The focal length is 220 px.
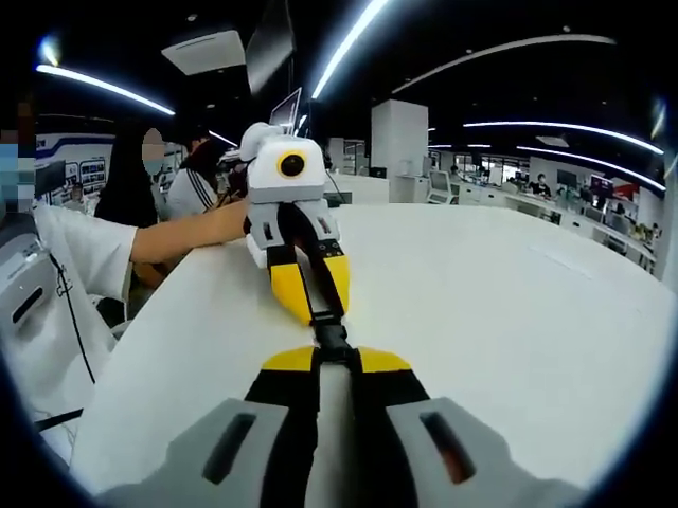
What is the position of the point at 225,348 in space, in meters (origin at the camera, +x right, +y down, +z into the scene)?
(-0.079, 0.067, 0.130)

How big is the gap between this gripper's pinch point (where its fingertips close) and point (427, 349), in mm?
54

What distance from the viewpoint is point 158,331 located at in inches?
5.11

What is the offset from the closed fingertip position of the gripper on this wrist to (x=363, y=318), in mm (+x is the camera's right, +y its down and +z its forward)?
(9, -3, 47)

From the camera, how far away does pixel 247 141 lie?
20.0cm

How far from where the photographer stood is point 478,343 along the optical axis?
0.452ft

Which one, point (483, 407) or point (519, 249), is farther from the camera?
point (519, 249)

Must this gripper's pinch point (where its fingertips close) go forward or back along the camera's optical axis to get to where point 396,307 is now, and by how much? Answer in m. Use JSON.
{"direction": "forward", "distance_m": 0.059}

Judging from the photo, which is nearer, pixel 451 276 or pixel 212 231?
pixel 451 276

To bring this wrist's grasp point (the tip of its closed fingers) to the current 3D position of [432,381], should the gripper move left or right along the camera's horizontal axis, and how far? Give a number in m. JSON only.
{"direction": "right", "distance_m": 0.047}

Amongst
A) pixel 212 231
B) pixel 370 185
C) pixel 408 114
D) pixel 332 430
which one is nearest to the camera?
pixel 332 430

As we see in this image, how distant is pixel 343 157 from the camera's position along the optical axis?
525.5cm

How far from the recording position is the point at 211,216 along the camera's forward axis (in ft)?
0.981

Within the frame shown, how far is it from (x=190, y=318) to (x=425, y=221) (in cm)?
48.7

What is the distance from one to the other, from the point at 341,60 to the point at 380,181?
2275 mm

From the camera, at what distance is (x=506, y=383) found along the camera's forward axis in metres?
0.097

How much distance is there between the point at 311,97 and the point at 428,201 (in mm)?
3570

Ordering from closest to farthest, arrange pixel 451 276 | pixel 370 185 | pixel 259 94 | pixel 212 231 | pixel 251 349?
pixel 251 349 → pixel 451 276 → pixel 212 231 → pixel 259 94 → pixel 370 185

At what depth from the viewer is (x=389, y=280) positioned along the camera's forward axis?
0.761 feet

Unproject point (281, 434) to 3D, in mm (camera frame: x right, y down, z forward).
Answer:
(-16, 52, 46)

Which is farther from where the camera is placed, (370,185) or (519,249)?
(370,185)

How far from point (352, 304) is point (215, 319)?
119 mm

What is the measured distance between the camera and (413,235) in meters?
0.385

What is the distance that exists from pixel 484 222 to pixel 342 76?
4293 mm

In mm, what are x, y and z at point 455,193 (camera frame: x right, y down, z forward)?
(1705, -872, 2869)

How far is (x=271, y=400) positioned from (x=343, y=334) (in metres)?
0.089

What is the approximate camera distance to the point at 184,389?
0.089 m
